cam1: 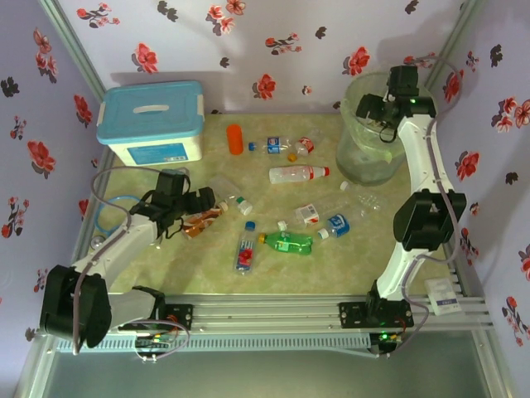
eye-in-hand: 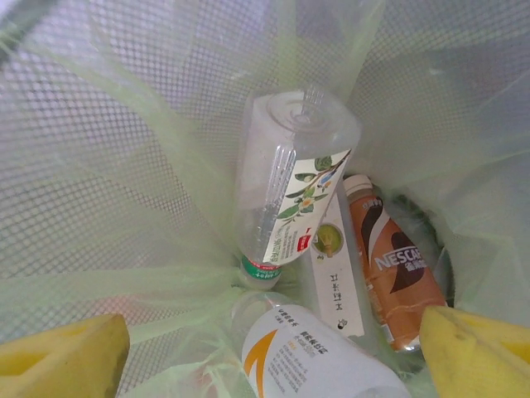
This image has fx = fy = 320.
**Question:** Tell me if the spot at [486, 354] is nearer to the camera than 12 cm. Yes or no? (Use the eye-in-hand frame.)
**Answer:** Yes.

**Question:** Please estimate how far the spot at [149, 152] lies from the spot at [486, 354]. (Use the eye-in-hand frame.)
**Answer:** 15.2 cm.

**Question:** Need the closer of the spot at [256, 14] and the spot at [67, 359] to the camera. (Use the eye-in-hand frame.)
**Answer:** The spot at [67, 359].

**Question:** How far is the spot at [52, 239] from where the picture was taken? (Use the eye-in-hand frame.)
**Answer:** 12.8 cm.

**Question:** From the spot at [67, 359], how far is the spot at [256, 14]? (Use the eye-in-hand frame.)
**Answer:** 14.6 cm.

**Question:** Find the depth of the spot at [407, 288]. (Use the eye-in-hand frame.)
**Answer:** 25.8 cm.

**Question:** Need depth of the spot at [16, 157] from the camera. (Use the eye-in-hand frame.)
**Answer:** 11.2 cm.

